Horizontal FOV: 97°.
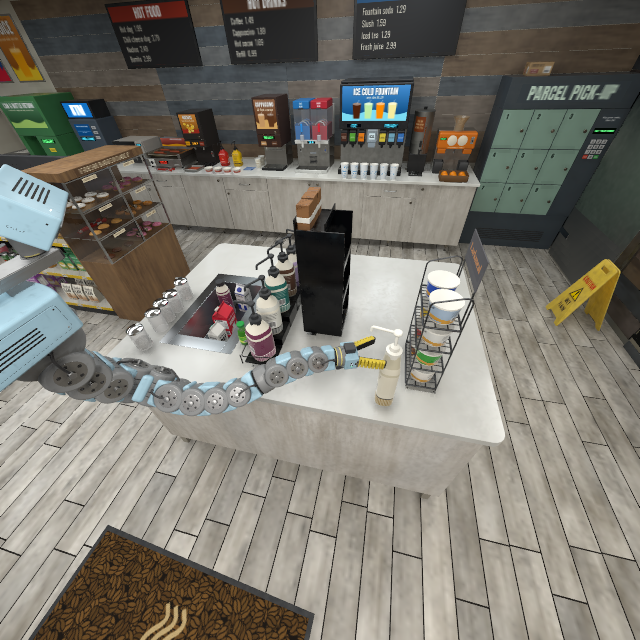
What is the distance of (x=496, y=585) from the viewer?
1.394m

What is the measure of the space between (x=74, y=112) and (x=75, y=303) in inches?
120.98

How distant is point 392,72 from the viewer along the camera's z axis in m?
3.201

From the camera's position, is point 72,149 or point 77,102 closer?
point 77,102

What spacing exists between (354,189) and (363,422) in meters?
3.035

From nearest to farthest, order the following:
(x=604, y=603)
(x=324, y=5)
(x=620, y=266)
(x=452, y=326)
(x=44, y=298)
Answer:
1. (x=44, y=298)
2. (x=452, y=326)
3. (x=604, y=603)
4. (x=620, y=266)
5. (x=324, y=5)

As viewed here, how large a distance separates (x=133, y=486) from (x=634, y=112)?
509.7 cm

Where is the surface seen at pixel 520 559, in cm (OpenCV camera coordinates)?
(104.5, 124.8, 146.2)

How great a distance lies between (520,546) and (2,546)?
285.3 cm

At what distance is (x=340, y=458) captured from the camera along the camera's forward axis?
59.32 inches

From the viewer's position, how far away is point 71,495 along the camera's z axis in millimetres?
1748

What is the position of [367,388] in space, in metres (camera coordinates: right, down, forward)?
(0.204, 0.294, 1.204)

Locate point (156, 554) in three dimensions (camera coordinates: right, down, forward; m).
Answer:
(-0.886, 1.271, 1.520)

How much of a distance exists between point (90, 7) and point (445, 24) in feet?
13.741

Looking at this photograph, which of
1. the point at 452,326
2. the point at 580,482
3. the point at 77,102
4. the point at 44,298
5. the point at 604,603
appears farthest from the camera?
the point at 77,102

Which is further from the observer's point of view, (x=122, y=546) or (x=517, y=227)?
(x=517, y=227)

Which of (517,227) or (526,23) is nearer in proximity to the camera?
(526,23)

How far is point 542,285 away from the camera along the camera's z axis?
3149 millimetres

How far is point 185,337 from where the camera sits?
1460 millimetres

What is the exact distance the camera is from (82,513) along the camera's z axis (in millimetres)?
1676

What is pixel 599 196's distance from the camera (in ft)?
9.417

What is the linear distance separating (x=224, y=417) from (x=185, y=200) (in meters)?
3.704

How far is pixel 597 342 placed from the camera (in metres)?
2.517
